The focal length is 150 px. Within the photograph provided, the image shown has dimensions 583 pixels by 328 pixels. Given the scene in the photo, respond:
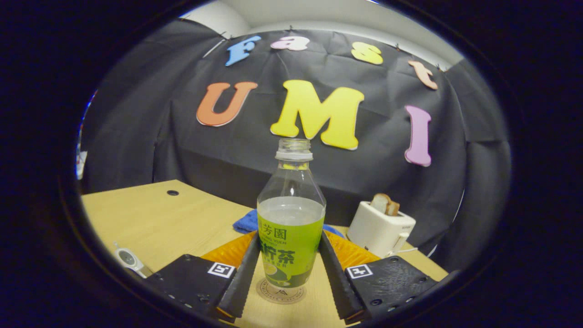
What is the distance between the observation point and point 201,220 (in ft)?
1.20

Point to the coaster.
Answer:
(280, 290)

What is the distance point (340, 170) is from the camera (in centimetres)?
53.5

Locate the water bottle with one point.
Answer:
(291, 218)

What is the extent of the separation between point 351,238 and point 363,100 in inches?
24.93

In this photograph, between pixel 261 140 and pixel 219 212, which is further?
pixel 261 140

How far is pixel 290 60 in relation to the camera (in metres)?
0.62

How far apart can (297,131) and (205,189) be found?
53.5 centimetres

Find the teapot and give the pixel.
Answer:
(129, 259)

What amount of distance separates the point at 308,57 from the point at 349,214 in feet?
3.08

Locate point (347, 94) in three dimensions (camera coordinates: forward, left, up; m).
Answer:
(0.550, -0.244, 0.372)

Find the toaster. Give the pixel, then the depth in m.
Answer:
(380, 230), 0.295 m

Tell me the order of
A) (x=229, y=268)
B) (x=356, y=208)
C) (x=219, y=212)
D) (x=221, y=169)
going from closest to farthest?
(x=229, y=268) < (x=219, y=212) < (x=356, y=208) < (x=221, y=169)

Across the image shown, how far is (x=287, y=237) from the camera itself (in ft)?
0.33

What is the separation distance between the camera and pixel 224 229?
1.167 feet

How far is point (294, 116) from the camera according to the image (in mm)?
583

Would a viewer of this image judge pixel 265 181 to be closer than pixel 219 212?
No

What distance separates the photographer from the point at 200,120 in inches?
25.41

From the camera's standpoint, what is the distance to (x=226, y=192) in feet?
1.98

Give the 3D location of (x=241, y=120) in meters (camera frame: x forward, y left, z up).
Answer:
(0.617, 0.241, 0.250)

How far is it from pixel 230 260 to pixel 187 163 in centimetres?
78.1
